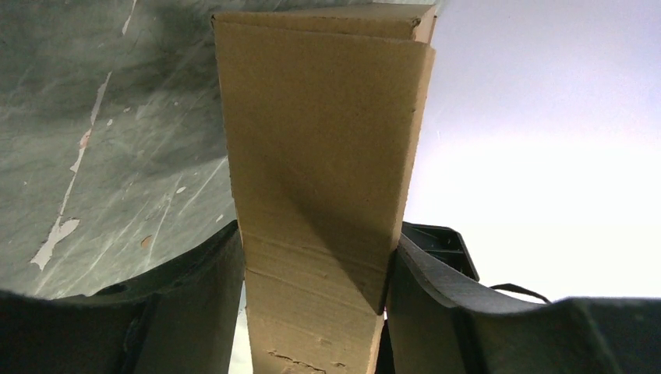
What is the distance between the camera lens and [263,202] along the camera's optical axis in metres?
0.12

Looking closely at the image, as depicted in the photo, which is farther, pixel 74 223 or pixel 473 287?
pixel 74 223

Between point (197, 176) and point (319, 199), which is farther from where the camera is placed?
point (197, 176)

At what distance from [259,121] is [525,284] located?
2.624 ft

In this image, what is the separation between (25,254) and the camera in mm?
157

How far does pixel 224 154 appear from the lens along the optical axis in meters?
0.26

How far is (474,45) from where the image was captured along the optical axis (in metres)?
0.66

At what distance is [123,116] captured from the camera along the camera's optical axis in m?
0.15

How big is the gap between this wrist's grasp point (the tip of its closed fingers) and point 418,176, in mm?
634

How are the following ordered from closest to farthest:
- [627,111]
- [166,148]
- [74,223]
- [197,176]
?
[74,223]
[166,148]
[197,176]
[627,111]

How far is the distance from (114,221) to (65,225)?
0.106ft

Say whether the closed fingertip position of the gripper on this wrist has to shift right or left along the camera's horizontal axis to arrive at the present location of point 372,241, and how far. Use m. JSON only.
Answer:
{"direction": "right", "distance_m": 0.021}

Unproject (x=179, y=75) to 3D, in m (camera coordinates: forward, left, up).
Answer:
(0.166, 0.074, 0.056)

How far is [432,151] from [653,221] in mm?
427

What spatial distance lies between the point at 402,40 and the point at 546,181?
0.72 meters

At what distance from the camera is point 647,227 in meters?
0.64

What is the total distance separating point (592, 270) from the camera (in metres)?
0.68

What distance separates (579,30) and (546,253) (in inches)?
17.07

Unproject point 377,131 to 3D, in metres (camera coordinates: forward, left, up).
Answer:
(0.093, -0.013, 0.016)

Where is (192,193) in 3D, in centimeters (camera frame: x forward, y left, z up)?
(25.8, 10.6, -0.3)

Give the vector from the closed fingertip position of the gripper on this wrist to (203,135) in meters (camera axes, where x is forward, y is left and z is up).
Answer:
(0.068, 0.076, 0.052)

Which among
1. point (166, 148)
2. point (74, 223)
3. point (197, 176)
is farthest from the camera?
point (197, 176)

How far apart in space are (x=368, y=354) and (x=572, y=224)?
0.71 m

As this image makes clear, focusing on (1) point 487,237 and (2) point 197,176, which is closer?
(2) point 197,176

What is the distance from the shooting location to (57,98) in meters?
0.12

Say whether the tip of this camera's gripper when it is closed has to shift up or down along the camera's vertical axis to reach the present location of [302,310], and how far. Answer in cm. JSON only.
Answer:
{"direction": "down", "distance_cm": 3.3}

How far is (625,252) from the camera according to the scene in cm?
65.4
